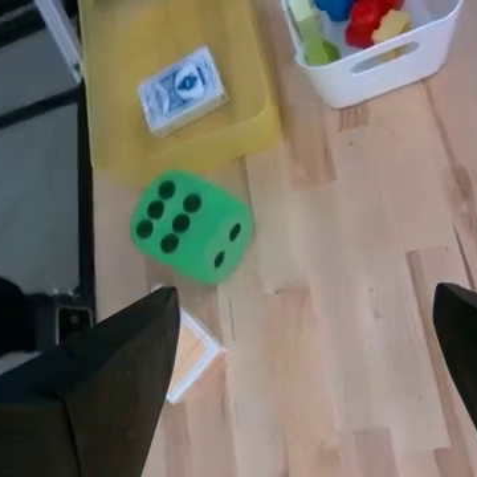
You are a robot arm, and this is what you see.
What depth would a depth sensor at the camera report for the green die @ 191,220 in millimeters? Answer in JSON.

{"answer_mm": 352}

Set the gripper width for the green die @ 191,220: how wide is it in millimeters? Answer in JSON.

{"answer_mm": 104}

